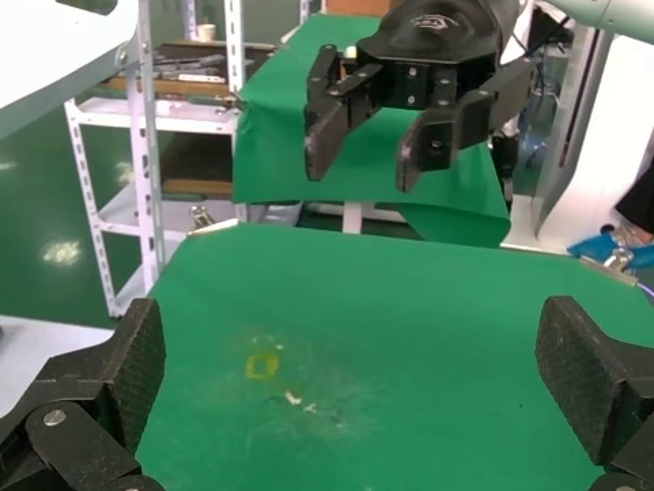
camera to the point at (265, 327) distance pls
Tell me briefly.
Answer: The camera is 0.63 m from the point at (265, 327).
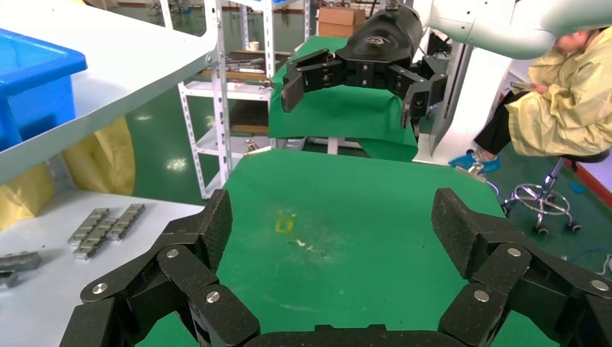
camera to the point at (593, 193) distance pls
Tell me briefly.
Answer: The camera is 2.07 m from the point at (593, 193).
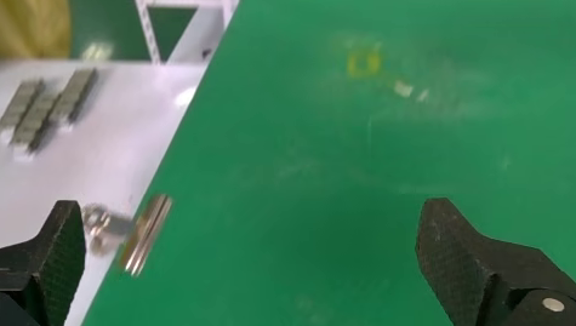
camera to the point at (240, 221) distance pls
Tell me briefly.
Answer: The camera is 0.39 m from the point at (240, 221).
